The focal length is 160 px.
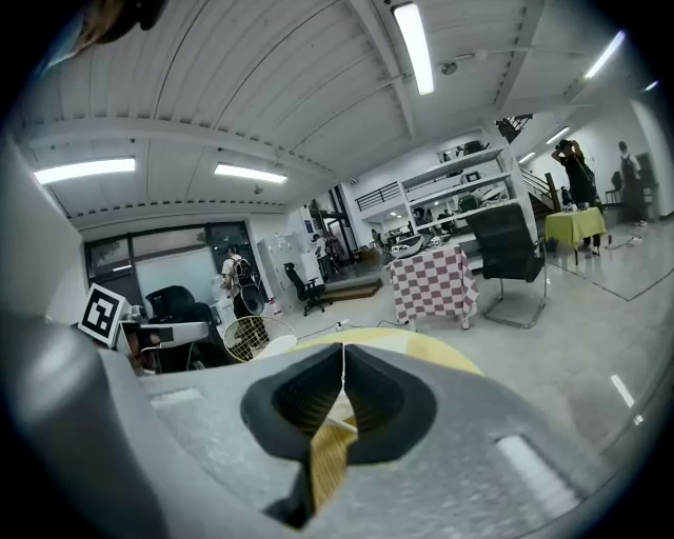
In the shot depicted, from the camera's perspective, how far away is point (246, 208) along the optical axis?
3.442 meters

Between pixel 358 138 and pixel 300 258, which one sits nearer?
pixel 358 138

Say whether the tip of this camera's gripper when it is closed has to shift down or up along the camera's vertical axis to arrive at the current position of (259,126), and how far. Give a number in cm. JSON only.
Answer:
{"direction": "up", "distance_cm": 186.9}

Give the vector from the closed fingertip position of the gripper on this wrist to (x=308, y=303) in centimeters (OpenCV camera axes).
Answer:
(-74.2, 82.2, 340.3)

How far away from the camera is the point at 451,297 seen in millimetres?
1189

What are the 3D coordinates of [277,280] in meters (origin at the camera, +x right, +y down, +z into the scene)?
(-1.414, 0.343, 3.389)

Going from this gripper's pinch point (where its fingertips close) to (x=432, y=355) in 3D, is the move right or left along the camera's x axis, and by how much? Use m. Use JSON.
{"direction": "right", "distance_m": 0.201}

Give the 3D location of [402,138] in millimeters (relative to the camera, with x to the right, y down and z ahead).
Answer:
(1243, -2557, 2589)

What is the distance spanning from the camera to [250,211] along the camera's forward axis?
3.502 m

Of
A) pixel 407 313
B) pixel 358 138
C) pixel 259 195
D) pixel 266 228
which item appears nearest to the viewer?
pixel 407 313

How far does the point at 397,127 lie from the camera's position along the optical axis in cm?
230.3

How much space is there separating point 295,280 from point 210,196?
2476 mm

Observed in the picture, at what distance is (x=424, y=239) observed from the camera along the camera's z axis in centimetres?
147.2

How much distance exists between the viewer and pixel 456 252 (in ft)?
3.598

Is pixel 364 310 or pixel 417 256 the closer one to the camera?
pixel 417 256

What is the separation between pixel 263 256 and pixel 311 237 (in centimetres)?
200.2

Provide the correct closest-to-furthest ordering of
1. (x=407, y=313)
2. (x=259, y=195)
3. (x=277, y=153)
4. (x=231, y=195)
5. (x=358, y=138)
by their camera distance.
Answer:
(x=407, y=313) → (x=277, y=153) → (x=358, y=138) → (x=231, y=195) → (x=259, y=195)

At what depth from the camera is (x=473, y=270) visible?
2313 mm

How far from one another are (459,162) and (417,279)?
2.202 m

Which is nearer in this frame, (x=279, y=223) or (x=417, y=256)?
(x=417, y=256)

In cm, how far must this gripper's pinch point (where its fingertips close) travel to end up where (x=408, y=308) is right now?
149.6

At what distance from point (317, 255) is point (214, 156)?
340.7 centimetres

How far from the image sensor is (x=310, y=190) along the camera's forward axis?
3.880 m

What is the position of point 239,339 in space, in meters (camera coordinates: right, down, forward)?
(-0.850, 0.624, 1.132)

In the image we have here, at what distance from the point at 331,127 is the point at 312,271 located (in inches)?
127.93

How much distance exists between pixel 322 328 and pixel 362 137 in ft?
11.070

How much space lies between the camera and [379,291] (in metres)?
3.125
